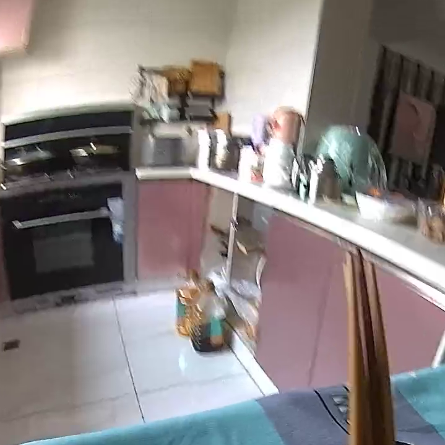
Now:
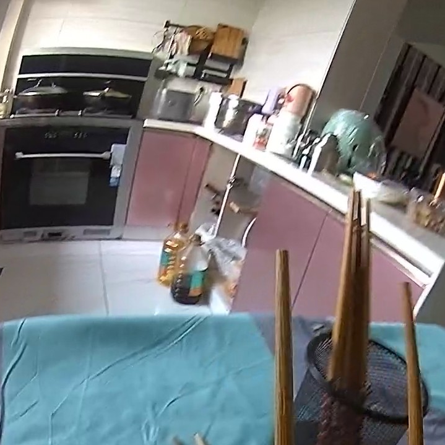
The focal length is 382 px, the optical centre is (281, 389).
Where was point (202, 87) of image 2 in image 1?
[189, 128]
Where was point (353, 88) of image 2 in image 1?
[339, 103]
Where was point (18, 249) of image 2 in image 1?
[33, 318]
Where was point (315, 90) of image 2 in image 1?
[301, 112]
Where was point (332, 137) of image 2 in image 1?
[327, 160]
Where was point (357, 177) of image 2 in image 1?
[360, 198]
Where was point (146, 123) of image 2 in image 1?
[139, 174]
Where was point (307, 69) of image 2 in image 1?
[289, 91]
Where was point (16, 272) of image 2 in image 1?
[33, 343]
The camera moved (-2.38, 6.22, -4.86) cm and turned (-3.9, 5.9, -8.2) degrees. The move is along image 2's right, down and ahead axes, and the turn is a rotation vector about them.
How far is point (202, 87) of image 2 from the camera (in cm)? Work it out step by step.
In image 1: (189, 128)
Lens distortion: too large to triangulate
Estimated depth ~ 200.4 cm
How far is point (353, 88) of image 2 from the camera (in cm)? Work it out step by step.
In image 1: (339, 103)
Lens distortion: too large to triangulate
Estimated depth ~ 139.8 cm
